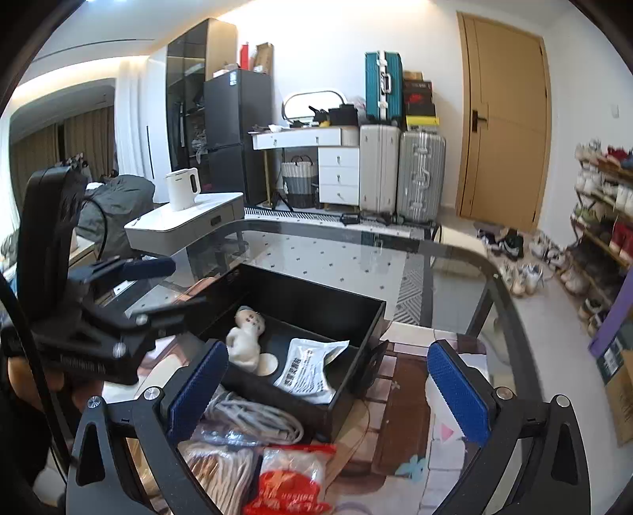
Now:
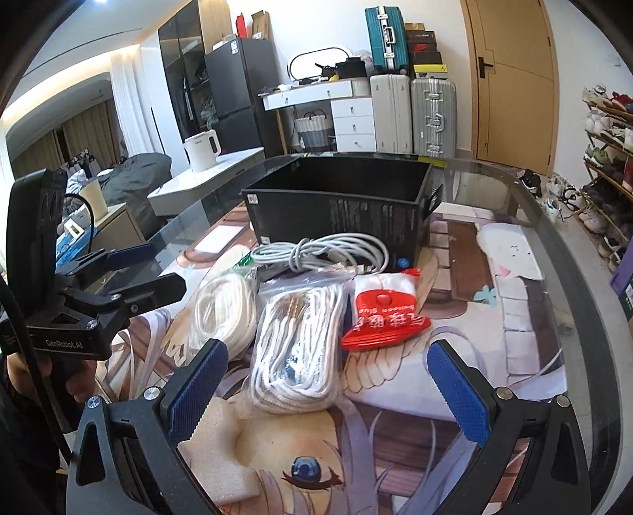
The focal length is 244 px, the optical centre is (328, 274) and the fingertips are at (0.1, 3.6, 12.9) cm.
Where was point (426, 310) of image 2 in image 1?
[339, 483]
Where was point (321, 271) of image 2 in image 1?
[235, 430]
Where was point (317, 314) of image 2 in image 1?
[223, 483]
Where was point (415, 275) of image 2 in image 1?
[330, 453]
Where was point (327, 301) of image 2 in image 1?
[234, 471]
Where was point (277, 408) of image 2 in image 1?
out of view
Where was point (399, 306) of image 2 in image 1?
[299, 493]
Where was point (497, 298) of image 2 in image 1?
[424, 471]
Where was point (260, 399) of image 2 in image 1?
out of view
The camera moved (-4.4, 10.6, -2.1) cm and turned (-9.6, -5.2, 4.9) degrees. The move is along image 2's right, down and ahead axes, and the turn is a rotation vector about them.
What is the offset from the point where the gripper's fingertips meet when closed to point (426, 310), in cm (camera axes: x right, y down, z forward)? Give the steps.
Match in image 1: (339, 483)
Lens distortion: too large to triangulate
Estimated depth ≈ 18.0 cm
Right of the camera ≈ 7.7 cm
Down from the camera ≈ 2.8 cm
From the fingertips = (right, down, depth) - fingertips = (7.7, 2.8, 18.0) - (0.1, 3.6, 12.9) = (7.6, -0.8, 5.1) cm
Between the fingers? no
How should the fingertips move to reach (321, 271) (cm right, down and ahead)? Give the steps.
Match in image 1: (235, 430)
Lens distortion: too large to triangulate
Estimated depth ≈ 20.8 cm
Right of the camera = (x - centre x) * depth / focal length = (321 - 328) * 20.8 / 244 = -0.6 cm
Down from the camera = (y - centre y) * depth / focal length = (271 - 274) * 20.8 / 244 = -0.3 cm
From the fingertips = (right, down, depth) - fingertips = (-0.6, -0.3, 20.8) - (0.1, 3.6, 12.9) = (-0.7, -3.9, 7.9) cm
Between the fingers? no
